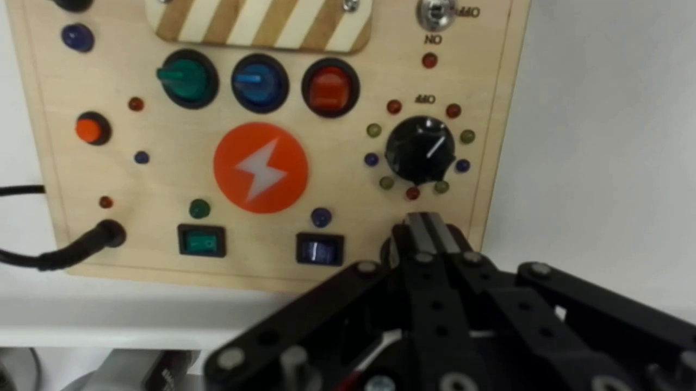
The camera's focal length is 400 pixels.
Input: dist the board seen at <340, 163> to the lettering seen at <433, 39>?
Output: Between the board seen at <340, 163> and the lettering seen at <433, 39>, the distance is 5.8 cm.
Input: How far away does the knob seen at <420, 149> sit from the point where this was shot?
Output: The knob seen at <420, 149> is at a depth of 15.0 cm.
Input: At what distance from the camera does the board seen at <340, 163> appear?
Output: The range from the camera to the board seen at <340, 163> is 16.2 cm.
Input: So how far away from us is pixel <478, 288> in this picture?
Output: Pixel <478, 288> sits 11.3 cm from the camera.
